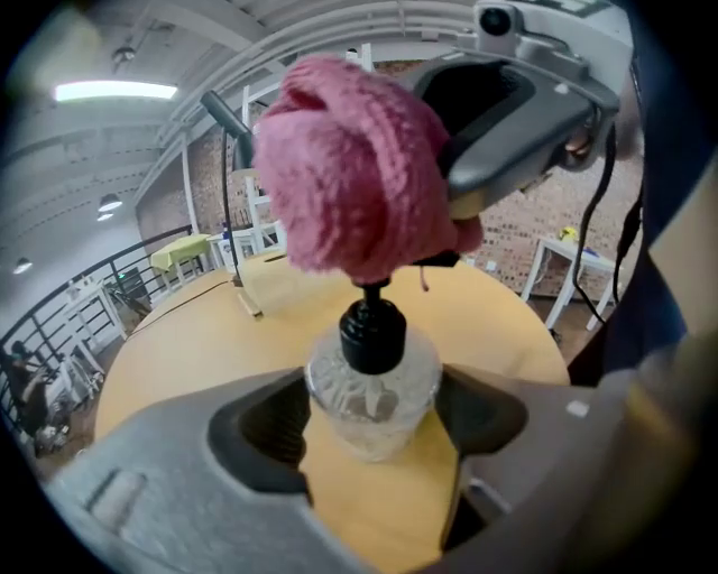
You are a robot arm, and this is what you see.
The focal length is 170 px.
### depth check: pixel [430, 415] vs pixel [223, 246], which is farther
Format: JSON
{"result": "pixel [223, 246]"}

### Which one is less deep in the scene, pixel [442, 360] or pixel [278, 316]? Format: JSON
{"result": "pixel [442, 360]"}

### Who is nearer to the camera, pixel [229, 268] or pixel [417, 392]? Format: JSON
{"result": "pixel [417, 392]"}

